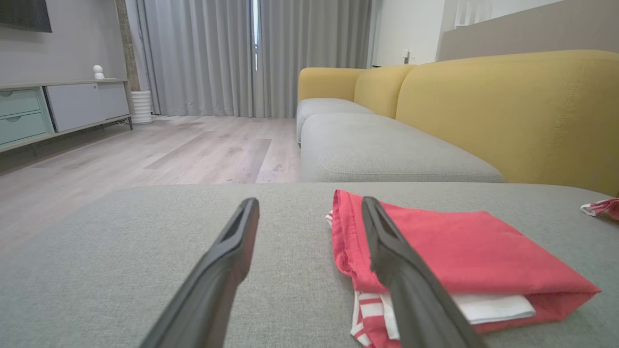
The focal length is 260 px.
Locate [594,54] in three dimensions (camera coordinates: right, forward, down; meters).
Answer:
(0.711, 0.615, -0.300)

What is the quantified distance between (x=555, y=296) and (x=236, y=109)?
3880mm

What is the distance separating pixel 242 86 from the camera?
3.64 meters

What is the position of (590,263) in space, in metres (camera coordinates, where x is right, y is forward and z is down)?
(0.323, 0.277, 0.102)

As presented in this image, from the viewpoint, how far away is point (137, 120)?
2925 mm

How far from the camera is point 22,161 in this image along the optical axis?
5.433ft

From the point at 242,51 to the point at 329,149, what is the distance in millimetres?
3225

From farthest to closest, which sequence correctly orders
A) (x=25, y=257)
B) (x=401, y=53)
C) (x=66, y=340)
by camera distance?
(x=401, y=53)
(x=25, y=257)
(x=66, y=340)

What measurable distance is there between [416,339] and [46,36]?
123.17 inches

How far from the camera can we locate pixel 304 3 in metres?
3.33

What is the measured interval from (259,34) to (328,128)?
9.582 ft

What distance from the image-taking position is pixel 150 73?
351.7cm

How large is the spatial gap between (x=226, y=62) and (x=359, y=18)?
1852 millimetres

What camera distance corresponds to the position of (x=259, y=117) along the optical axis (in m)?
3.69

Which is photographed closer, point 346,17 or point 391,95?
point 391,95

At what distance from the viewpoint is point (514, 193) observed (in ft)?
1.54

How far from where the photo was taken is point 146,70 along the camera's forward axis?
3.50 metres

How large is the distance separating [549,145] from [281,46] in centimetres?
341.2

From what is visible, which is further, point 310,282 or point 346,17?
point 346,17

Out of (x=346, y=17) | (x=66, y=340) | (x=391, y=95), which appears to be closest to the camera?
(x=66, y=340)

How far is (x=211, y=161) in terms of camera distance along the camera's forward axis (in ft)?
5.93

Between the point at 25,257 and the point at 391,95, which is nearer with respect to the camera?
the point at 25,257

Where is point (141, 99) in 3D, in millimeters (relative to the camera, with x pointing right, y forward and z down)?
(-1888, 2898, -845)
